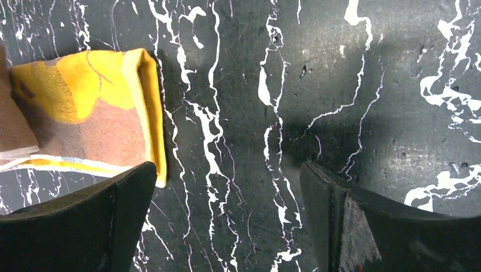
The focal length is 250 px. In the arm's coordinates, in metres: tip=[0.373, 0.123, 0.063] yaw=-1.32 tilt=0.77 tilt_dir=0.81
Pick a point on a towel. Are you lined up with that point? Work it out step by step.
Towel: at (85, 94)
Where the gripper would land if it went straight down: (257, 146)
Gap right in the picture ≈ -0.182 m
Gap up in the picture ≈ 0.036 m
Picture right, in the arm's axes = (cos(yaw), sin(yaw)) = (cos(-1.32), sin(-1.32)) = (0.248, -0.969)
Picture up, in the arm's axes = (-sin(yaw), cos(yaw)) = (0.969, 0.248)
Move = gap right × picture right + gap up × picture up = -0.182 × (0.248, -0.969) + 0.036 × (0.969, 0.248) = (-0.010, 0.185) m
Goal = tip + move = (0.373, 0.123) + (-0.010, 0.185) = (0.363, 0.308) m
Distance to move = √((-0.010)² + 0.185²) = 0.185 m
Lined up (within 0.02 m)? 0.185 ≥ 0.02, so no
